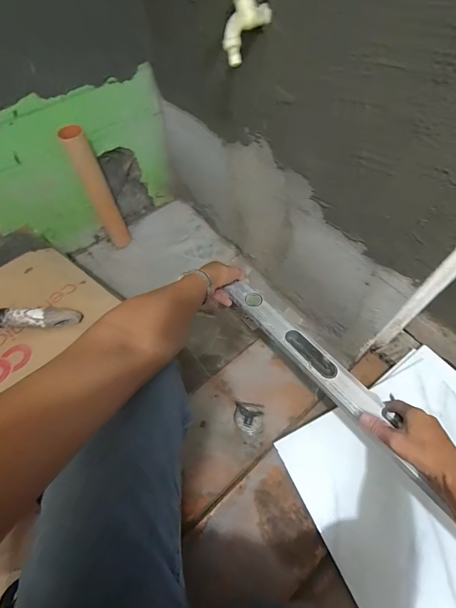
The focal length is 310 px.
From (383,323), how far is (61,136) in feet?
2.518

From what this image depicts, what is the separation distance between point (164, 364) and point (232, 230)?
58.1 cm

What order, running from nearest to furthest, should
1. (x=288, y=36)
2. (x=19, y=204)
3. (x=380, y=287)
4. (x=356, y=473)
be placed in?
(x=288, y=36) → (x=380, y=287) → (x=356, y=473) → (x=19, y=204)

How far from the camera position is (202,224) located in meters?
0.991

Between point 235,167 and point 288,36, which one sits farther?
point 235,167

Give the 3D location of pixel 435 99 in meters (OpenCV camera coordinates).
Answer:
(0.224, -0.221, 0.333)

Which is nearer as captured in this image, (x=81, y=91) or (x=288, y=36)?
(x=288, y=36)

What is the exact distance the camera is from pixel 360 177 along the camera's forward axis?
1.527ft

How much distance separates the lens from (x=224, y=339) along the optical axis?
2.654 feet

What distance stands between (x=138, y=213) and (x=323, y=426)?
2.659ft

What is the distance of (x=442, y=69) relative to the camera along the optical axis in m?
0.312

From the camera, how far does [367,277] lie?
0.555m

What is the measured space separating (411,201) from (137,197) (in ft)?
2.574

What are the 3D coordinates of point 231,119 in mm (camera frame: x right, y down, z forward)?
(6, -365, 612)

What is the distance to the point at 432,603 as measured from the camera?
50.2 centimetres

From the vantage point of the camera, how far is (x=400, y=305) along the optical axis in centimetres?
53.2

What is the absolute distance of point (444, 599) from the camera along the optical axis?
50.0cm

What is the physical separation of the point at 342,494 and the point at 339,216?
52.0 cm

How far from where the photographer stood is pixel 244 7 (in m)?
0.420

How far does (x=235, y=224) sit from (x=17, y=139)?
0.521 meters

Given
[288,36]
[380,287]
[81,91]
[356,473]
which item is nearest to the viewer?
[288,36]

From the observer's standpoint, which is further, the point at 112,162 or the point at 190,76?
the point at 112,162

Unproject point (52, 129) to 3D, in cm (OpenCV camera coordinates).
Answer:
(-39.5, -39.3, 69.6)
